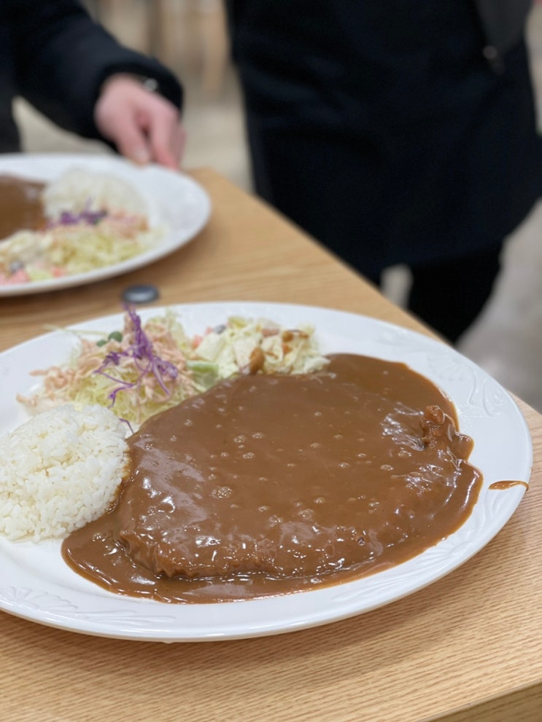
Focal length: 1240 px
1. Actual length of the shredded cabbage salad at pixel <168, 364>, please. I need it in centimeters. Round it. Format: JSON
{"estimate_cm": 18}
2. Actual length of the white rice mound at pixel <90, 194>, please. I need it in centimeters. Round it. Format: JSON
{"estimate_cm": 8}
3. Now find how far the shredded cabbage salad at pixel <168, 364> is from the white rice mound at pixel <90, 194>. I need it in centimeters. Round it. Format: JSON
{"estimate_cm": 29}
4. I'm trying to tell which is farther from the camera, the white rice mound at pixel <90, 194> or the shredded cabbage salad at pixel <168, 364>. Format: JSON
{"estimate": "white rice mound"}
